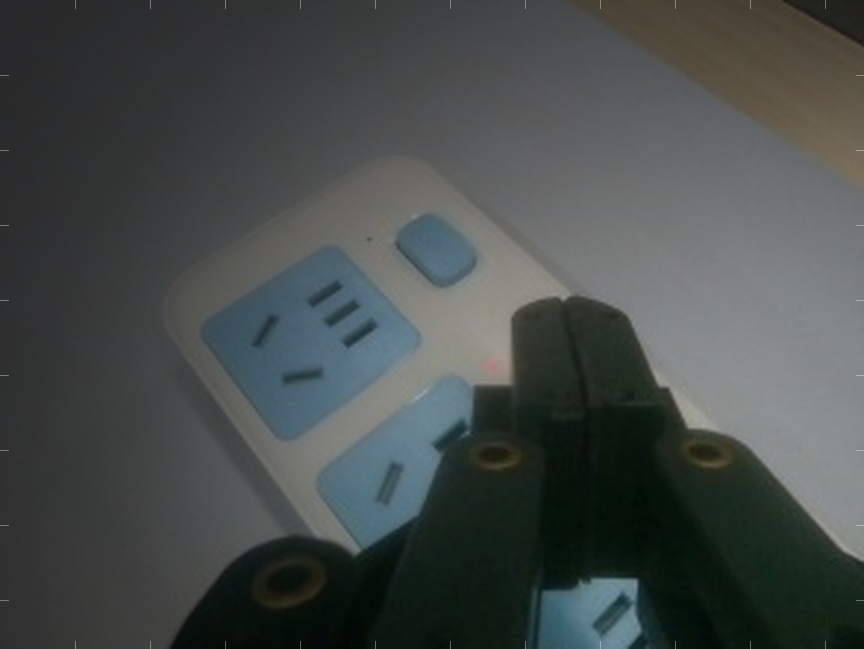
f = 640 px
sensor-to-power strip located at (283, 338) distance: 5.2 inches.
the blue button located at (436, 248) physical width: 0.5 inches.
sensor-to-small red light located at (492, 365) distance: 5.2 inches.
